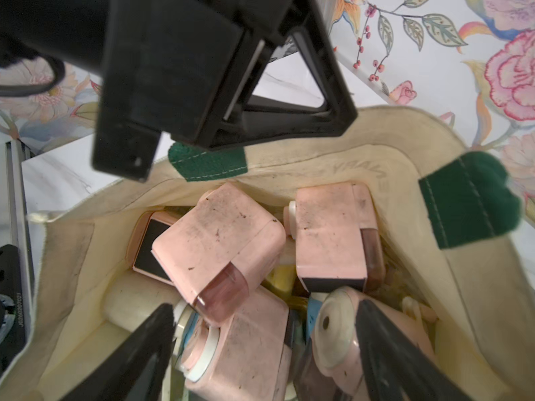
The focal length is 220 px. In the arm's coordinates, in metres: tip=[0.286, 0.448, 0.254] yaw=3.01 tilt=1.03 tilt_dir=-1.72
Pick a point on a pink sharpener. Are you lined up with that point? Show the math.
Pink sharpener: at (252, 346)
Going straight down, the gripper lands at: (259, 330)
Gap right in the picture ≈ -0.005 m
Gap up in the picture ≈ -0.010 m
Picture right, in the arm's axes = (cos(yaw), sin(yaw)) = (cos(3.01), sin(3.01)) = (-0.991, 0.131)
Picture up, in the arm's axes = (-sin(yaw), cos(yaw)) = (-0.131, -0.991)
Move = gap right · picture right + gap up · picture up = -0.005 · (-0.991, 0.131) + (-0.010) · (-0.131, -0.991) = (0.006, 0.009) m
New position = tip + move = (0.286, 0.448) + (0.006, 0.009) = (0.292, 0.457) m
Length of the move = √(0.006² + 0.009²) = 0.011 m
Lined up (within 0.02 m)? 0.011 < 0.02, so yes
